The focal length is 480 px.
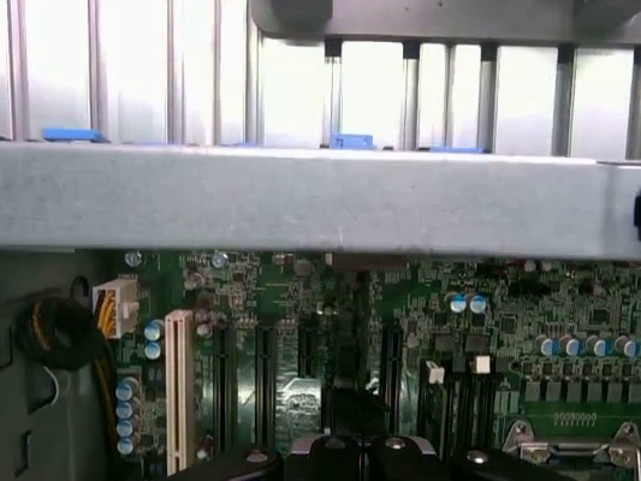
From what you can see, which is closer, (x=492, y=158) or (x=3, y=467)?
(x=492, y=158)

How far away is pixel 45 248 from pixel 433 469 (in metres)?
0.085

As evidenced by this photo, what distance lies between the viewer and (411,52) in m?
0.245

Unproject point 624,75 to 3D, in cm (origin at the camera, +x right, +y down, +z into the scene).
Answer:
(15.7, -8.6, 24.2)

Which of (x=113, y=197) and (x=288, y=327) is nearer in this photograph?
(x=113, y=197)

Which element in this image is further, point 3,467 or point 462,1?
point 462,1

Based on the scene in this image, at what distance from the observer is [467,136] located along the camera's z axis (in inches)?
9.61

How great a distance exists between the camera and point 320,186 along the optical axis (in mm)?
77

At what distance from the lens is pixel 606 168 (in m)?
0.077

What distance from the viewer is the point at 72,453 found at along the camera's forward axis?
207 mm

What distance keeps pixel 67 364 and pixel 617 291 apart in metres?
0.247

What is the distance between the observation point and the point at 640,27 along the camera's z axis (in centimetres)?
23.6

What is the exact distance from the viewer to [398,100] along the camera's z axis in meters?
0.243

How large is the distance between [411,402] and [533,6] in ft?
0.676

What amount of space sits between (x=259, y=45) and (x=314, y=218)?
0.193 m

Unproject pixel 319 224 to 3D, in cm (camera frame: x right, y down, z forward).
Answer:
(0.0, -0.3, 7.7)

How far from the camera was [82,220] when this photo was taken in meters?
0.077

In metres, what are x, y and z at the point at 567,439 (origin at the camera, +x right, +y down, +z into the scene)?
(0.125, 0.101, 0.230)

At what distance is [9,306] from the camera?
0.549 feet

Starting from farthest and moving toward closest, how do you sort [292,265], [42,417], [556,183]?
1. [292,265]
2. [42,417]
3. [556,183]

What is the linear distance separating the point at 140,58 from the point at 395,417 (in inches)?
8.67

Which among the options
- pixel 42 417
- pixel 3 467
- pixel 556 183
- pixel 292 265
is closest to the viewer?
pixel 556 183

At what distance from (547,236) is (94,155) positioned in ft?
0.246
